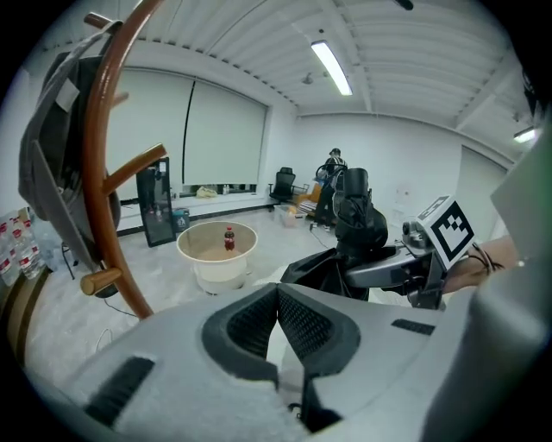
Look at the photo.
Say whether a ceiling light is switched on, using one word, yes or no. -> Yes
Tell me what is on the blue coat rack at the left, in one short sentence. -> The rack is brown rather than blue, and dark grey fabric is hanging on it.
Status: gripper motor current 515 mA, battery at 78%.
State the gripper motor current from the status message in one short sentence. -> The gripper motor current is 515 mA.
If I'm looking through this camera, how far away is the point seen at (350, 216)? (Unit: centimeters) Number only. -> 17.9
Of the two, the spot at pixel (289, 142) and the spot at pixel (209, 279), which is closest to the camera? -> spot at pixel (209, 279)
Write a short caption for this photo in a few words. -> Gripper's view of a white-walled room
